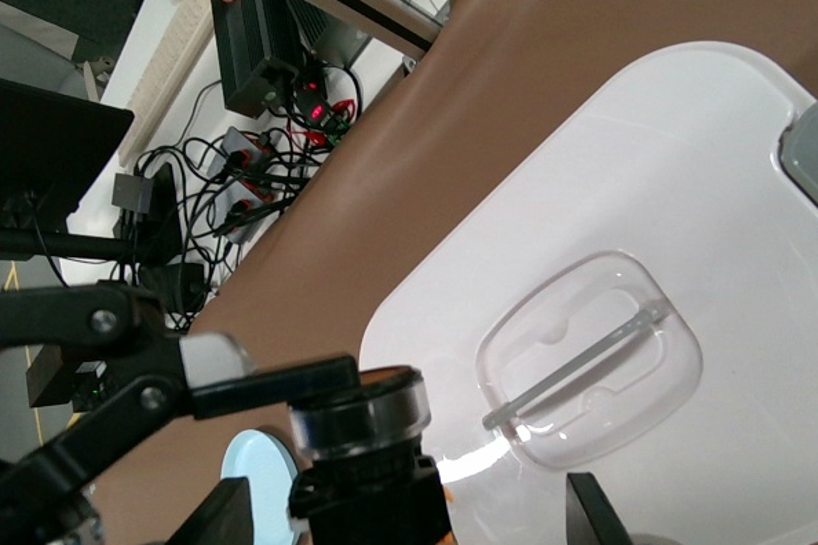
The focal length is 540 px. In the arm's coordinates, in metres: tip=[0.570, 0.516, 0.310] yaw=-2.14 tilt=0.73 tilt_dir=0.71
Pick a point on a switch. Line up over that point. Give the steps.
Switch: at (371, 508)
Spot straight below the gripper: (408, 483)
Offset right in the image ≈ 0.006 m (measured in the arm's xy plane; from this camera angle, the point appears left of the landing spot)
Offset up in the image ≈ -0.001 m
Image right, in the arm's axes = (cos(yaw), sin(yaw)) = (cos(-2.14), sin(-2.14)) = (-0.539, -0.842)
Image up, in the arm's axes = (-sin(yaw), cos(yaw)) = (0.842, -0.539)
Move = offset right * image right + offset up * image up = 0.006 * (-0.539, -0.842) + (-0.001) * (0.842, -0.539) = (-0.004, -0.005) m
Target = tip + move = (0.570, 0.516) + (-0.004, -0.005) = (0.566, 0.511) m
Length of the move = sqrt((-0.004)^2 + (-0.005)^2) = 0.006 m
Lined up already (within 0.02 m)? 0.006 < 0.02, so yes
